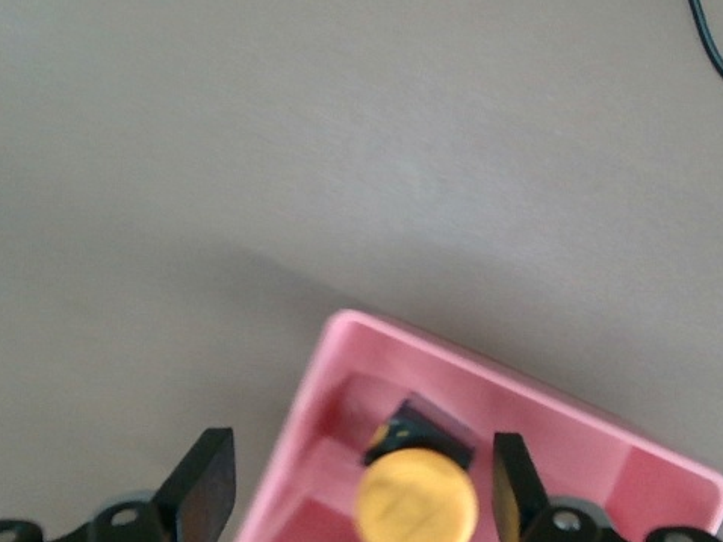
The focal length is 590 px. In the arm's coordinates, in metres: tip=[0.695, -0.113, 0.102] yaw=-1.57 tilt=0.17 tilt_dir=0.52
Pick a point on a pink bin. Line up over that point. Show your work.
Pink bin: at (569, 412)
Spot straight below the gripper: (399, 382)
Offset right in the image ≈ 0.063 m
Offset up in the image ≈ 0.003 m
Image right, in the arm's axes = (cos(yaw), sin(yaw)) = (cos(-1.57), sin(-1.57)) = (0.001, -1.000)
Image up, in the arm's axes = (-sin(yaw), cos(yaw)) = (1.000, 0.001)
Move = offset right · image right + offset up · image up = 0.063 · (0.001, -1.000) + 0.003 · (1.000, 0.001) = (0.003, -0.063) m
Target = tip + move = (0.695, -0.113) + (0.003, -0.063) = (0.698, -0.176) m
Distance to move = √(0.003² + (-0.063)²) = 0.063 m
Lined up before the move (within 0.02 m)? 0.063 ≥ 0.02, so no
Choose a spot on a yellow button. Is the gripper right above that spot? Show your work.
Yellow button: at (416, 503)
Spot straight below the gripper: (399, 382)
Offset right in the image ≈ 0.012 m
Offset up in the image ≈ -0.023 m
Image right, in the arm's axes = (cos(yaw), sin(yaw)) = (cos(-1.57), sin(-1.57)) = (0.001, -1.000)
Image up, in the arm's axes = (-sin(yaw), cos(yaw)) = (1.000, 0.001)
Move = offset right · image right + offset up · image up = 0.012 · (0.001, -1.000) + (-0.023) · (1.000, 0.001) = (-0.023, -0.012) m
Target = tip + move = (0.695, -0.113) + (-0.023, -0.012) = (0.672, -0.125) m
Distance to move = √((-0.023)² + (-0.012)²) = 0.026 m
Lined up (within 0.02 m)? 0.026 ≥ 0.02, so no
